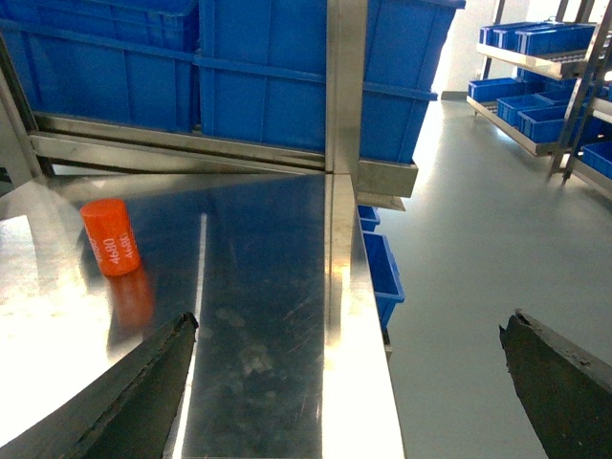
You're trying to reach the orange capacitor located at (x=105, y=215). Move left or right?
left
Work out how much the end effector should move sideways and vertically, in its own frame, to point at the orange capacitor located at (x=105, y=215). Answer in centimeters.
left by 24.2 cm and down by 12.2 cm
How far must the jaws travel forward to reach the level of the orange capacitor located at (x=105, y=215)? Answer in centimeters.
roughly 30.1 cm
